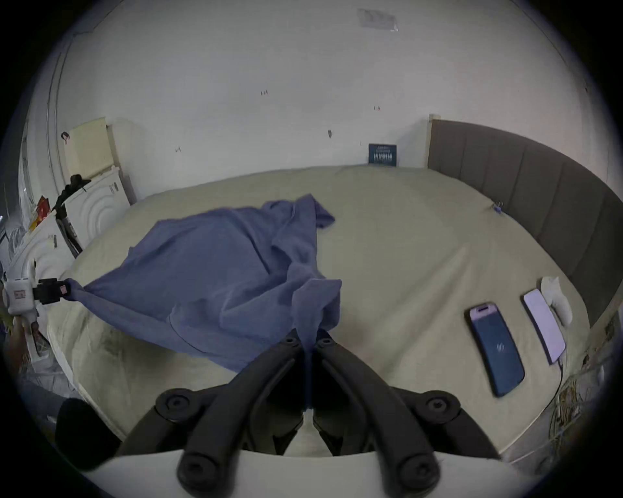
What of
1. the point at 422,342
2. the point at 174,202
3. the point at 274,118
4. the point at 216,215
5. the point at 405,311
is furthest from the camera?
the point at 274,118

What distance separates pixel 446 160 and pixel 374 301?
34.02 inches

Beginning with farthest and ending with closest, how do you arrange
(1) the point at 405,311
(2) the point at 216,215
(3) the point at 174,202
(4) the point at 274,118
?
1. (4) the point at 274,118
2. (3) the point at 174,202
3. (2) the point at 216,215
4. (1) the point at 405,311

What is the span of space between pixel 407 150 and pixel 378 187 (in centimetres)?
60.1

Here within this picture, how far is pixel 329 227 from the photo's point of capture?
406 millimetres

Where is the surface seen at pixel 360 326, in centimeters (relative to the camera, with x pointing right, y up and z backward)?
(6.3, -9.9, -21.9)

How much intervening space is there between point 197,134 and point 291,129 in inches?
23.17

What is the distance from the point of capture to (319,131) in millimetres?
874

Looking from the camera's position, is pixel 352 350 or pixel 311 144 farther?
pixel 311 144

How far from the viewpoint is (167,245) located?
15.08 inches

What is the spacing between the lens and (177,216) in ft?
1.855

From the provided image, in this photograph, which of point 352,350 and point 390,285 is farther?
point 390,285

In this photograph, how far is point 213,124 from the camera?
0.815m

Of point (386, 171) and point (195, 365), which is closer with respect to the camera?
point (195, 365)

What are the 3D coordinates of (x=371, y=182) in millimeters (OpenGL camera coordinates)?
(225, 252, -640)

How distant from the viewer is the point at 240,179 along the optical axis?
87.1 cm

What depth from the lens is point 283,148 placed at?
93.0 centimetres

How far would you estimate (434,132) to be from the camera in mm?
717

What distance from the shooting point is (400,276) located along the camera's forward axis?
0.903 ft

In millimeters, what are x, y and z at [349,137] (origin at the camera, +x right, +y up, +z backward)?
(208, 624, -890)

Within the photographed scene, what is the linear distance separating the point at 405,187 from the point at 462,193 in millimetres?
219

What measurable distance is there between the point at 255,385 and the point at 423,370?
202 mm

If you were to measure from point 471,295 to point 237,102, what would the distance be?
1.235 meters
